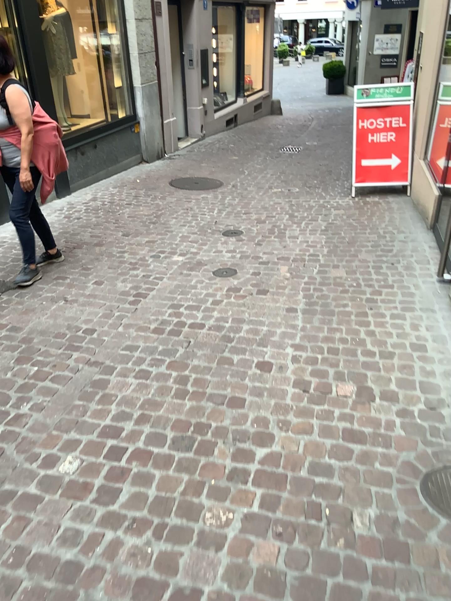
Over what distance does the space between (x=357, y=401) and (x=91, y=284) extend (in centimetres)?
214

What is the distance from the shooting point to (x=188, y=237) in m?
4.53

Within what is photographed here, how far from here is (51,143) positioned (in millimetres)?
3475

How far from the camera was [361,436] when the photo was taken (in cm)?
213

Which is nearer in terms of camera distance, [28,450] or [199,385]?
[28,450]

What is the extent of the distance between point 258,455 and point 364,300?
1.56 m

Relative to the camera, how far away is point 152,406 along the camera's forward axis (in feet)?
7.76

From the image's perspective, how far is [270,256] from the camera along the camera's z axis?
13.3 feet

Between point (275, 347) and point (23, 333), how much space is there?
1503mm

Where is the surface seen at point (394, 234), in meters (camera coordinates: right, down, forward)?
(1.46, -0.51, 4.28)

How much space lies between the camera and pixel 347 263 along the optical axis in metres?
3.84

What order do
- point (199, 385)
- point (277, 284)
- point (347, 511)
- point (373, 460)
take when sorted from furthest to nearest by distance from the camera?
point (277, 284) → point (199, 385) → point (373, 460) → point (347, 511)

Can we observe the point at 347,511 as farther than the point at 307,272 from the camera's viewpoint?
No

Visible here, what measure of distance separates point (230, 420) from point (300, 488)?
19.1 inches

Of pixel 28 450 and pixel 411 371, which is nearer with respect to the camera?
pixel 28 450

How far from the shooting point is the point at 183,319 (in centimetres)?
314

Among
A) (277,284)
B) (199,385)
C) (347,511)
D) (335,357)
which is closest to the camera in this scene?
(347,511)

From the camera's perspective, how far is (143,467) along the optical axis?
6.58 ft

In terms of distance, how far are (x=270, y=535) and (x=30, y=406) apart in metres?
1.30

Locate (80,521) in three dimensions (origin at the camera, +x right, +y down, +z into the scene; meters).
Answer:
(-0.51, 0.80, 1.77)

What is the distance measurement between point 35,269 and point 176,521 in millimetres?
2637

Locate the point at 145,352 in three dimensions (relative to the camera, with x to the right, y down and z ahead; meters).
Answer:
(-0.44, 0.33, 2.80)

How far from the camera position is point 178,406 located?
2363mm
